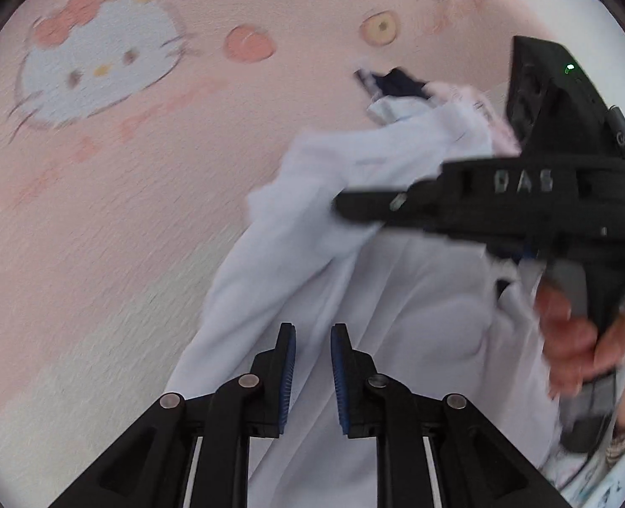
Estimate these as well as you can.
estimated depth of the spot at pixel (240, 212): 6 in
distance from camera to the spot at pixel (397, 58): 12 in
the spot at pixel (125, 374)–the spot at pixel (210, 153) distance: 6 in
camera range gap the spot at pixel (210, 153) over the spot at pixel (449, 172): 3 in
